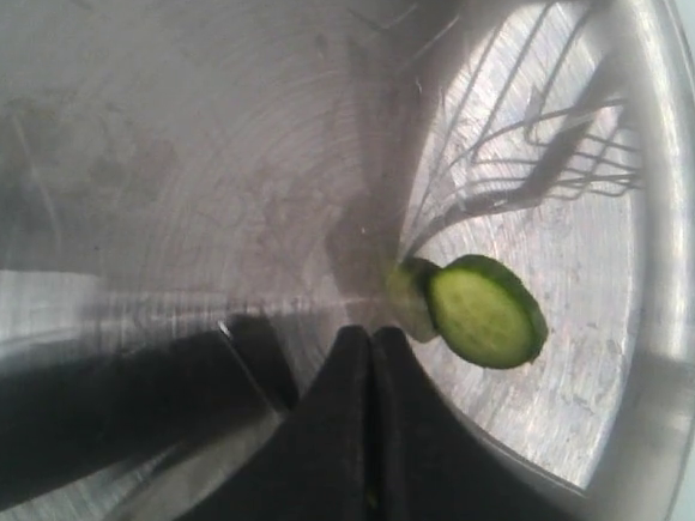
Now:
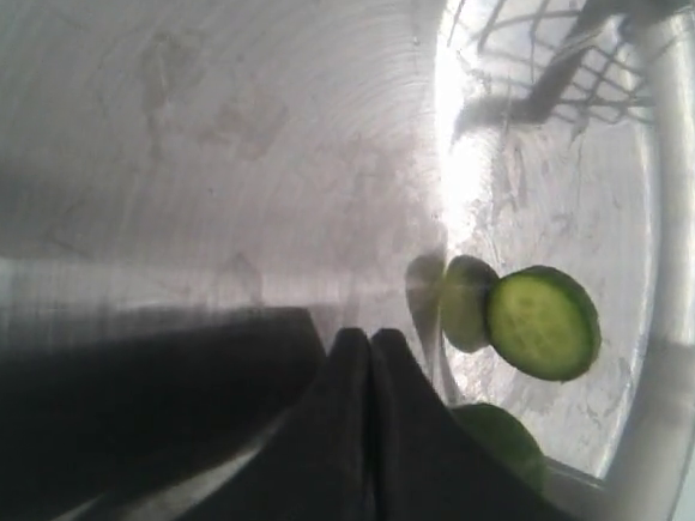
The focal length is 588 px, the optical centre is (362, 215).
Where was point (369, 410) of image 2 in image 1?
on the gripper
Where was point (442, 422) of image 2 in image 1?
on the gripper
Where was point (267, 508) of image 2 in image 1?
on the gripper
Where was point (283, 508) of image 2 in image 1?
on the gripper
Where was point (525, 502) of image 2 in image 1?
on the gripper
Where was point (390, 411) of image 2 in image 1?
on the gripper
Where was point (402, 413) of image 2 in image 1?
on the gripper
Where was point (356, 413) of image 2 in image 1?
on the gripper
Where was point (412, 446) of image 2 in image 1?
on the gripper
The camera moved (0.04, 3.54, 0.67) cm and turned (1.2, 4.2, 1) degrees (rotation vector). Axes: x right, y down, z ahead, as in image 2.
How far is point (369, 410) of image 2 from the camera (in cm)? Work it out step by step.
In image 1: it moves with the camera, so can't triangulate
Depth by eye ≈ 9.2 cm
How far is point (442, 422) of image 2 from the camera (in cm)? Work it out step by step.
In image 1: it moves with the camera, so can't triangulate
Depth by eye ≈ 8.2 cm
